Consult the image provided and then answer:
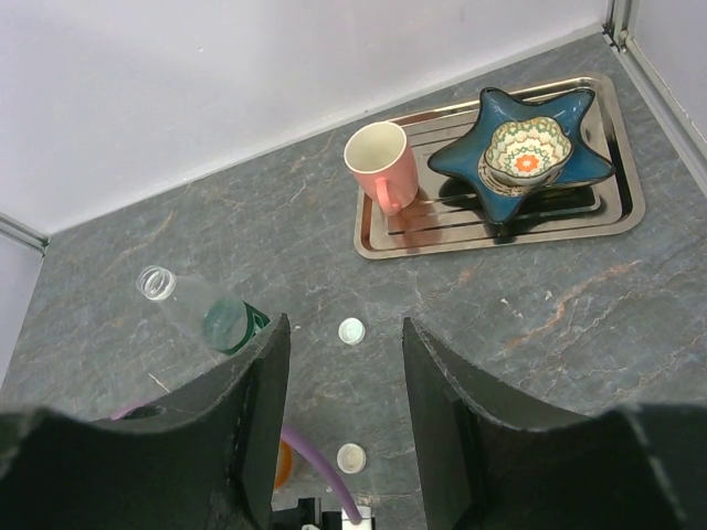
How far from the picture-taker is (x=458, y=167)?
0.572m

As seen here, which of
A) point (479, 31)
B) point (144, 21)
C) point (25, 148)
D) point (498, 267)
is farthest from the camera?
point (25, 148)

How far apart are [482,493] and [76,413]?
78.2 centimetres

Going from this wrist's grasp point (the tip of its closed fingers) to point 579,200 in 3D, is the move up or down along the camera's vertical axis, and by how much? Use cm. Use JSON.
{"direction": "up", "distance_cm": 9.9}

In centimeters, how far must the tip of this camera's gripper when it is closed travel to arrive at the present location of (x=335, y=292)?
44.0

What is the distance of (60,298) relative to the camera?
0.822 metres

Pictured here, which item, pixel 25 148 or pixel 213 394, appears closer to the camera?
pixel 213 394

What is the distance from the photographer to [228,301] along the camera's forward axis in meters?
0.460

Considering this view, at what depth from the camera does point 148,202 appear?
852 mm

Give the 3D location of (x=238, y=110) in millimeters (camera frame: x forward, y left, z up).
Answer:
(732, 193, 264)

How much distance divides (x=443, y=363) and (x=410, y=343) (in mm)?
27

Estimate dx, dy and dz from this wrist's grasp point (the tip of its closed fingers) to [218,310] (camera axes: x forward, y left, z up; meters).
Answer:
(0.300, 0.137, -0.026)

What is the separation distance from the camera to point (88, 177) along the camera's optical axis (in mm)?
832

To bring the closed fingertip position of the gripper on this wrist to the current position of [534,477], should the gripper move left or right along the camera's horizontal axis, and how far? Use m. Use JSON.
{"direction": "right", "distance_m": 0.024}

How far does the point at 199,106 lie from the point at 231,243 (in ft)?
0.777

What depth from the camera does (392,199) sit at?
0.558 metres

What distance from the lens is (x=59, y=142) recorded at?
75.6 centimetres

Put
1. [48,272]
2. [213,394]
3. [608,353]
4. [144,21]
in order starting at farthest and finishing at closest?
[48,272] > [144,21] > [608,353] > [213,394]

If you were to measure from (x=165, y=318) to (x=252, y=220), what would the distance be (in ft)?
0.690

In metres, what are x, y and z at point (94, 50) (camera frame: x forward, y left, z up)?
(0.623, 0.375, 0.315)

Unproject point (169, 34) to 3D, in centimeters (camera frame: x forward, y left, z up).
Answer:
(61.4, 26.1, 33.2)

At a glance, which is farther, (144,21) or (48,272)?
(48,272)

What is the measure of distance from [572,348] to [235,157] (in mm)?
641

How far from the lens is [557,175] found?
1.675 ft

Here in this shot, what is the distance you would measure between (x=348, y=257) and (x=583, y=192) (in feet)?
1.009

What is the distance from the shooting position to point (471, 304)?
0.509 m

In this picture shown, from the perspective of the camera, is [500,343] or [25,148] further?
[25,148]
